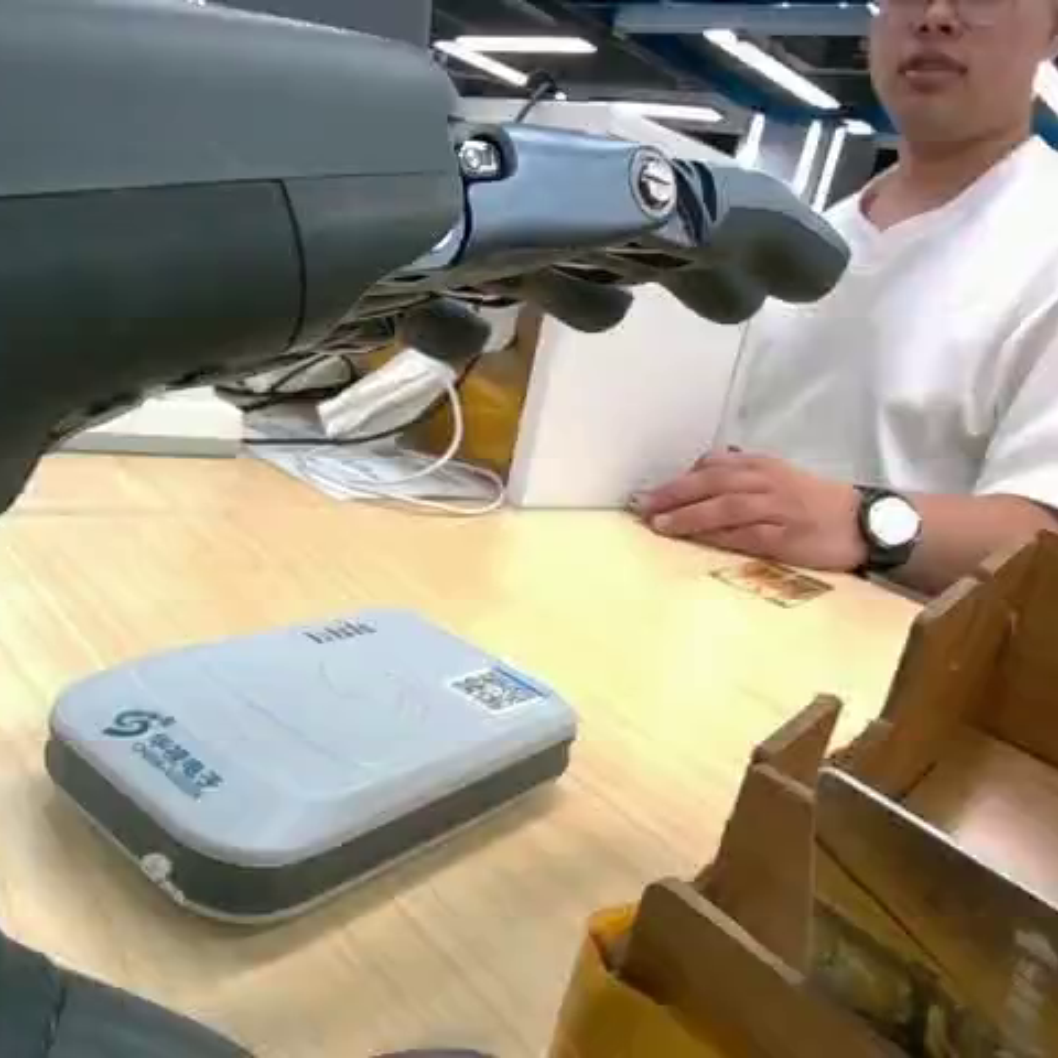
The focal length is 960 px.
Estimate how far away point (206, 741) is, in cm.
21.7
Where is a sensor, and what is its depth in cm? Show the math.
Position in the image: (303, 750)
Opposite edges: (82, 812), (573, 713)
Apparent span = √((573 - 82)² + (812 - 713)²) = 501 px
Real span ≈ 12.6 cm
Distance = focal length × real span / apparent span = 960 × 12.6 / 501 = 24.1 cm
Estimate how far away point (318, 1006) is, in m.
0.186
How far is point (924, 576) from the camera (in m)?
0.665
